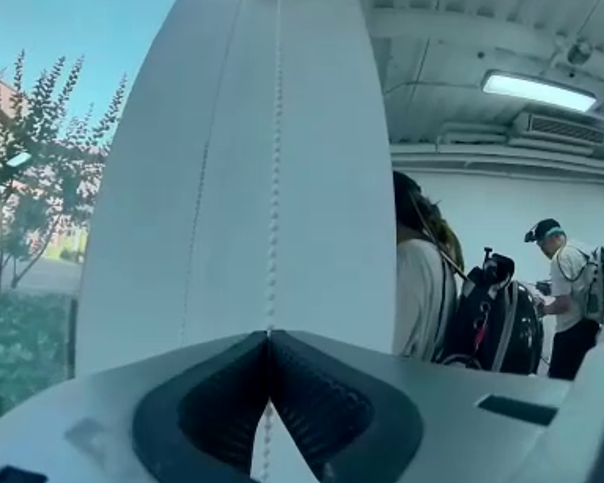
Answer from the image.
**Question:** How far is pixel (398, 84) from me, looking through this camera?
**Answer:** 186 centimetres.

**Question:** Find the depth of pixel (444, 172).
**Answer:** 267 centimetres.

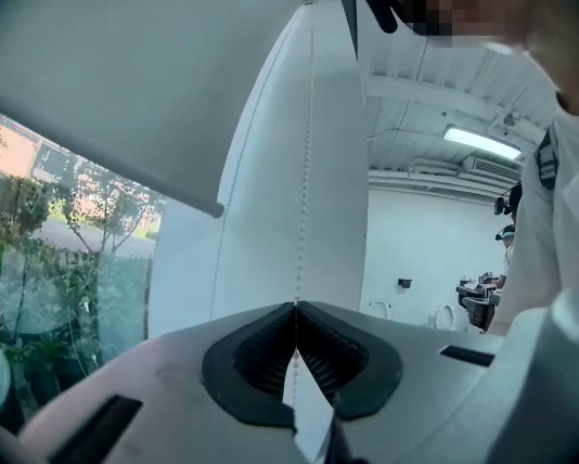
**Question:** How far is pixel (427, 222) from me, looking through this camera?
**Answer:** 223 centimetres.

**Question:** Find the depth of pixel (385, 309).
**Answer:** 192 centimetres.

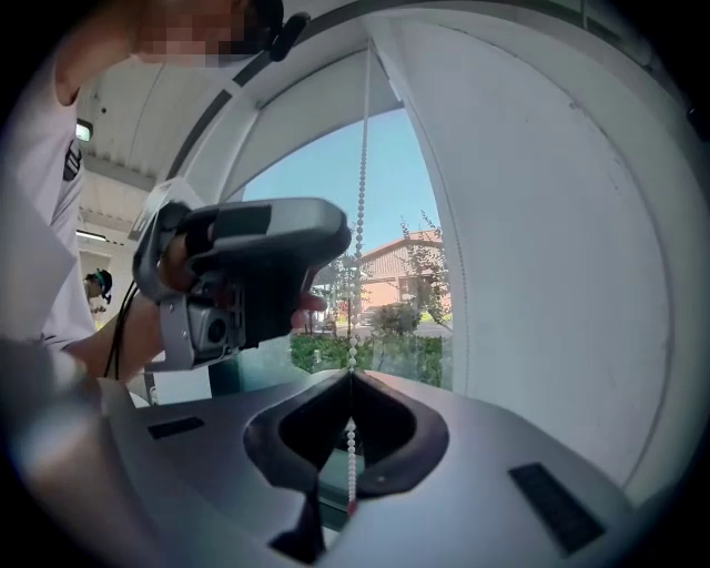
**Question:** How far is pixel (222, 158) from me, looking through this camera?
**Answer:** 55 centimetres.

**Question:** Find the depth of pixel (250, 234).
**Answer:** 8 centimetres.

